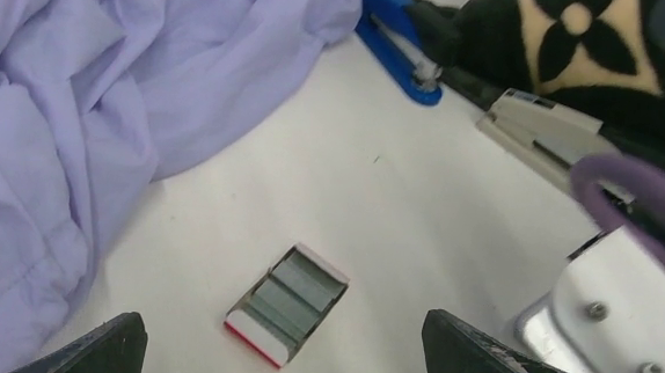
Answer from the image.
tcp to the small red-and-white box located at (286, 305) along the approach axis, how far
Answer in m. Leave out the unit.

0.075

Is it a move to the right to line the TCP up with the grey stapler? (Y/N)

Y

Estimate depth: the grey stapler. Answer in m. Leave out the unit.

0.416

